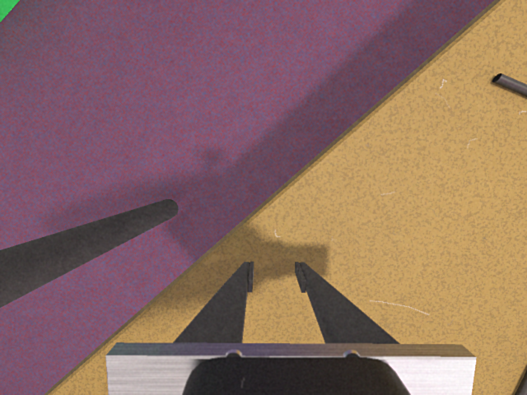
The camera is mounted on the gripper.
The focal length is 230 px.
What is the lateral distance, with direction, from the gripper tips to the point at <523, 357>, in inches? right: 7.3 in
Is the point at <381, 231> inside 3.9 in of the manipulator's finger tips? yes
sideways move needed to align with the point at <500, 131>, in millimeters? right: 149 mm
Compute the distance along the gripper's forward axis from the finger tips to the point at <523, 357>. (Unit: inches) 0.2 in
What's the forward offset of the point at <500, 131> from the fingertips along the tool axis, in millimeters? 6 mm
